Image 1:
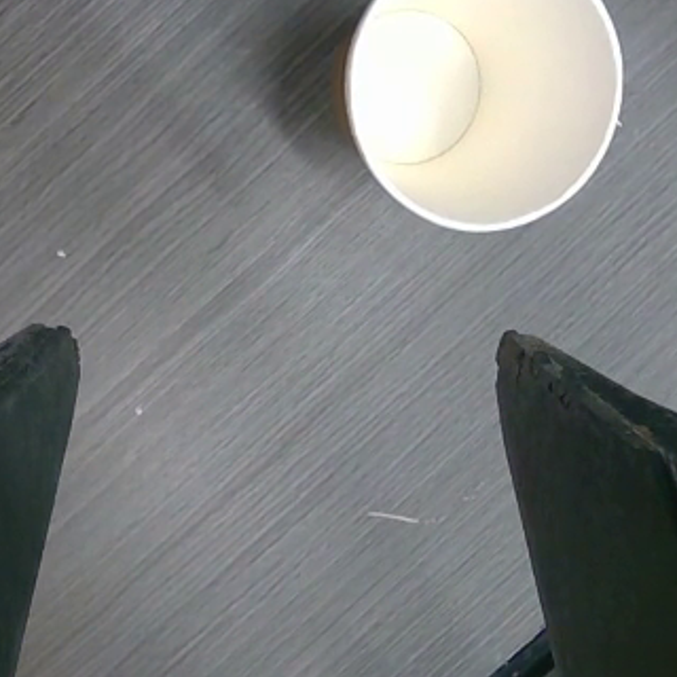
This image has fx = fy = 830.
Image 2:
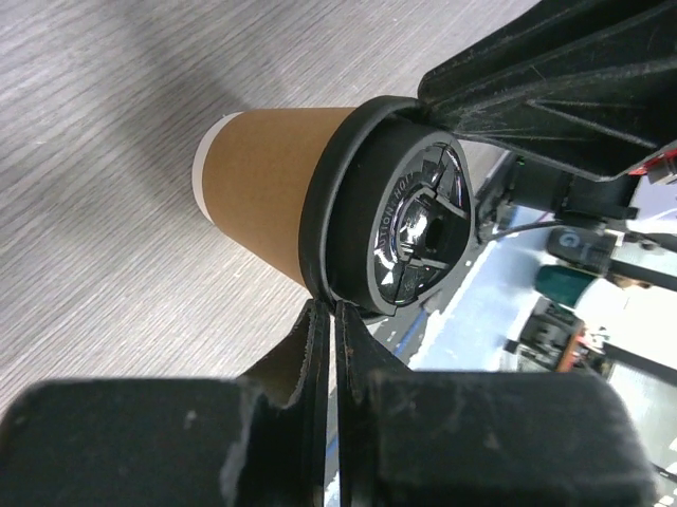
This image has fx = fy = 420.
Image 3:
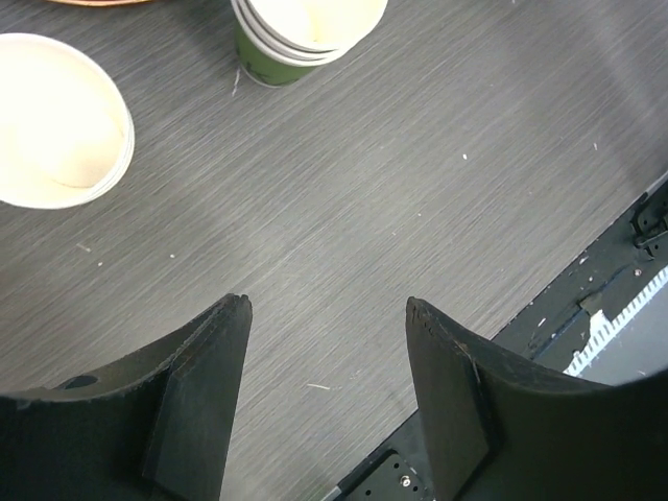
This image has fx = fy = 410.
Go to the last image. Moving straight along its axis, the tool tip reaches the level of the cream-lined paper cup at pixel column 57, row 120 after 174 mm.
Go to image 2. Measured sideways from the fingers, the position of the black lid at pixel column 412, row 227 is 30 mm right.
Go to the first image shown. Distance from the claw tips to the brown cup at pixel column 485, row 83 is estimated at 218 mm.
